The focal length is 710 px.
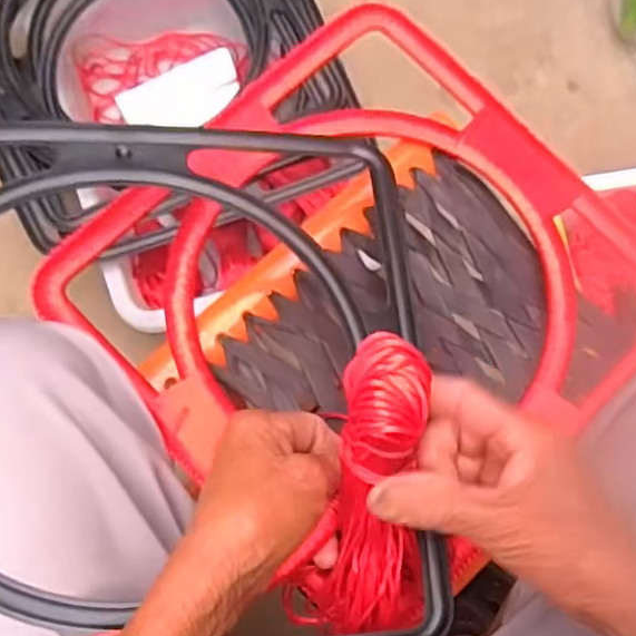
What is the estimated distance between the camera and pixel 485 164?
1.759 feet

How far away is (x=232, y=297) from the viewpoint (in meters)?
0.501

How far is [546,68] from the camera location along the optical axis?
3.157 feet

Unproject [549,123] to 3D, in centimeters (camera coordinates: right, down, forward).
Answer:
(29.7, -22.5, 96.8)

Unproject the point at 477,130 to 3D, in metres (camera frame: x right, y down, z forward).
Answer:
(0.115, -0.120, 0.543)

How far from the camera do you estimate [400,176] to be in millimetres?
537

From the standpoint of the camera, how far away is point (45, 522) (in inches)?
13.89

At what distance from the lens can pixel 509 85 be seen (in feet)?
3.151

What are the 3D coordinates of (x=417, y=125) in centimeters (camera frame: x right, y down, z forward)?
(7.4, -12.4, 55.1)

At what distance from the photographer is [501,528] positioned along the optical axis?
0.930 feet

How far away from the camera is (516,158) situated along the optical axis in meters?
0.536

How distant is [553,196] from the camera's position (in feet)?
1.719

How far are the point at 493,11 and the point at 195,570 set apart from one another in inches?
35.04
